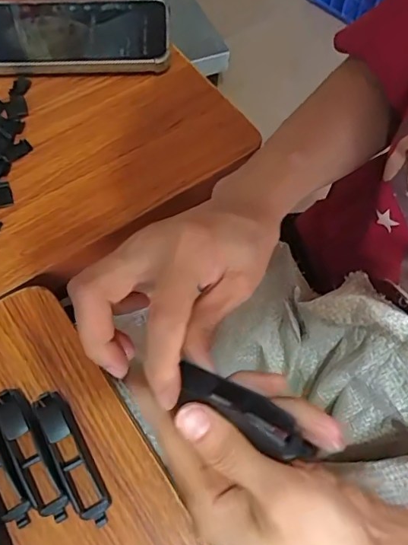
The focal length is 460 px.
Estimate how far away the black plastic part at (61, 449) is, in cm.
25.7
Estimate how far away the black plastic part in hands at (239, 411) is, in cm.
20.6
